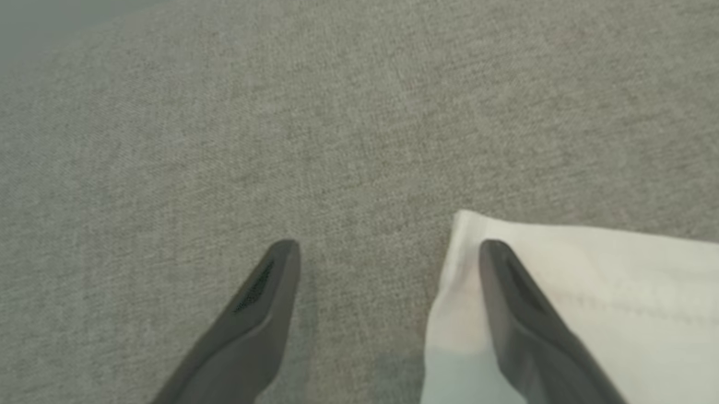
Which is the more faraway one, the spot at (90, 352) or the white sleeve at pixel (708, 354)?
the spot at (90, 352)

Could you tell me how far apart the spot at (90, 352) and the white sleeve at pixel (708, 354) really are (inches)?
5.9 inches

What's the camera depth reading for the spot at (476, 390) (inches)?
3.7 inches

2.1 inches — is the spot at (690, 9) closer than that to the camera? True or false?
false

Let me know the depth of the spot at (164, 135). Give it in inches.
5.8 inches

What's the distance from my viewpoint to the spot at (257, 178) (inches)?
5.2 inches

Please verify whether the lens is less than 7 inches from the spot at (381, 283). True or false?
true

